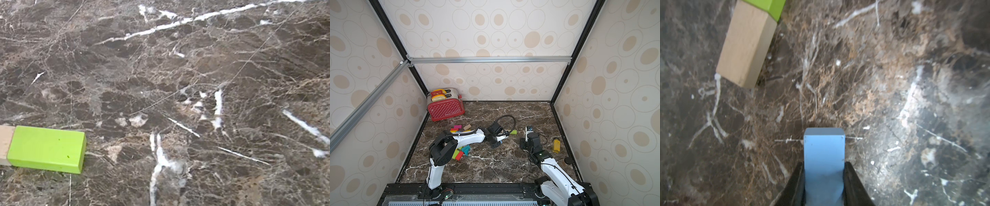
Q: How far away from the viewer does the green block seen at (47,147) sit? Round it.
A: approximately 21 centimeters
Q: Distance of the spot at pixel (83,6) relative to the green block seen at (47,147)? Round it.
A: approximately 18 centimeters
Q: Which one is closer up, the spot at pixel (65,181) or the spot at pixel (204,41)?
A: the spot at pixel (65,181)
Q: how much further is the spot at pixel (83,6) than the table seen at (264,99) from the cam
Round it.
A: approximately 5 centimeters
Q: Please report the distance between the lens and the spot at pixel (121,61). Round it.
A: approximately 29 centimeters
